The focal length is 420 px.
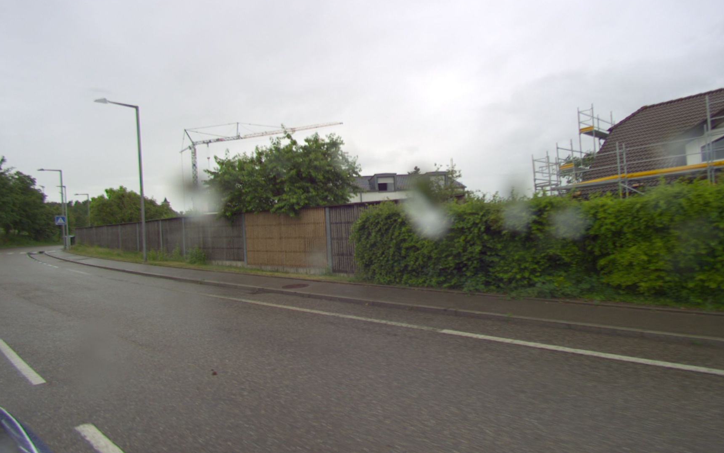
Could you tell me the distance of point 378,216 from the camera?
38.1ft

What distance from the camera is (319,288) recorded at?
11.8 metres

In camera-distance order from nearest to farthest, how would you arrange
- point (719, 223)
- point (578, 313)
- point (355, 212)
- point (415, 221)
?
point (719, 223) → point (578, 313) → point (415, 221) → point (355, 212)

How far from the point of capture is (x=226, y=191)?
18662 millimetres

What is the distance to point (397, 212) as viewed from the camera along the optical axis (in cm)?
1132

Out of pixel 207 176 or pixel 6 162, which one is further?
pixel 6 162

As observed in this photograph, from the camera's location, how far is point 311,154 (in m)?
16.9

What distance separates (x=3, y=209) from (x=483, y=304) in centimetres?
6669

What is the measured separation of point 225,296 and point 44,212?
8562cm

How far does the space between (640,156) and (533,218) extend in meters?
13.0

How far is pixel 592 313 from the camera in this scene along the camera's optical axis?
333 inches

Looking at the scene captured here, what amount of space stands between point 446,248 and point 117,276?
15.1 meters

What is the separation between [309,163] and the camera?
55.0ft

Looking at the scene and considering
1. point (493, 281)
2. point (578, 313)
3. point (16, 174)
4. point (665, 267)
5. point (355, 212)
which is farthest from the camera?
point (16, 174)

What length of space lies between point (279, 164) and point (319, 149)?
1.98 metres

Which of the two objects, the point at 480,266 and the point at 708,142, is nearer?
the point at 480,266

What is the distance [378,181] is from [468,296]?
28.8 metres

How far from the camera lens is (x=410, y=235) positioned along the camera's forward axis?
11.0 m

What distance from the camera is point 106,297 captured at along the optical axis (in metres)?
11.5

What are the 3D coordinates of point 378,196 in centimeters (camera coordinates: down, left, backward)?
(-262, -143, -3729)

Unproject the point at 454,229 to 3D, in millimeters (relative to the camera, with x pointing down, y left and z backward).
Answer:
(59, -2217, -10111)

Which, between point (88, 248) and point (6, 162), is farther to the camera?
point (6, 162)

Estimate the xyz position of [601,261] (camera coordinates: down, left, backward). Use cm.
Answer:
(73, -508, -889)
